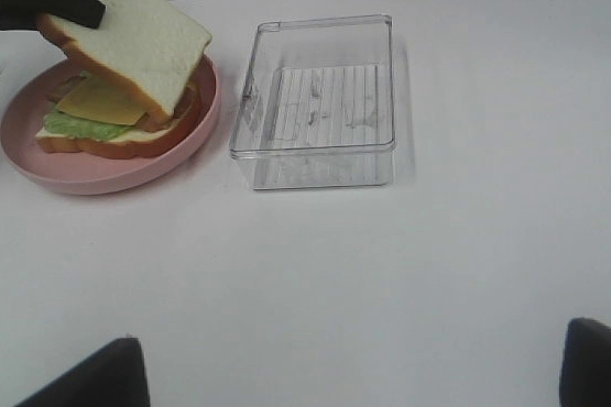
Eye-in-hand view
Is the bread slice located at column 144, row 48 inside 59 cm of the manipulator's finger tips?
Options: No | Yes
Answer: Yes
